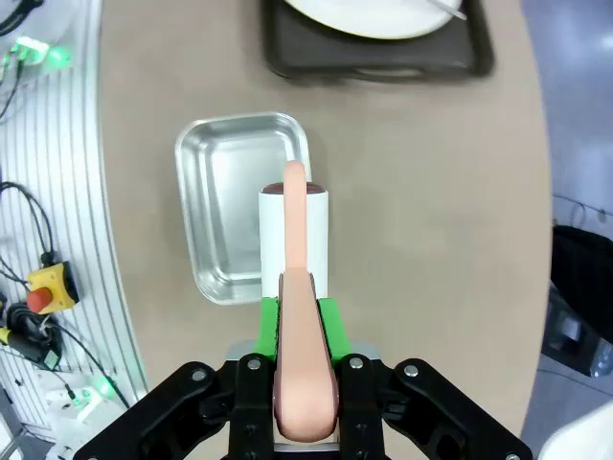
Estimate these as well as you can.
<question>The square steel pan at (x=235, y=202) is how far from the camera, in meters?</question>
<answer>The camera is 0.382 m from the square steel pan at (x=235, y=202).</answer>
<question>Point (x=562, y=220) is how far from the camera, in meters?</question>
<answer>The camera is 1.264 m from point (x=562, y=220).</answer>
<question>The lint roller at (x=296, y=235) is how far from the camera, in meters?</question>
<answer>The camera is 0.166 m from the lint roller at (x=296, y=235).</answer>
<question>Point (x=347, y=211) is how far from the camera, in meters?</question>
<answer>The camera is 0.392 m from point (x=347, y=211).</answer>
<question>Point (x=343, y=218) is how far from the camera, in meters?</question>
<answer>The camera is 0.393 m from point (x=343, y=218).</answer>
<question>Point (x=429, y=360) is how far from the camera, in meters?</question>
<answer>The camera is 0.430 m from point (x=429, y=360).</answer>
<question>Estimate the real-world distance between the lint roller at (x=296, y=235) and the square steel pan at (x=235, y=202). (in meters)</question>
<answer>My estimate is 0.232 m.</answer>
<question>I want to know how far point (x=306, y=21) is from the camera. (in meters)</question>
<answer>I'd say 0.353 m.</answer>
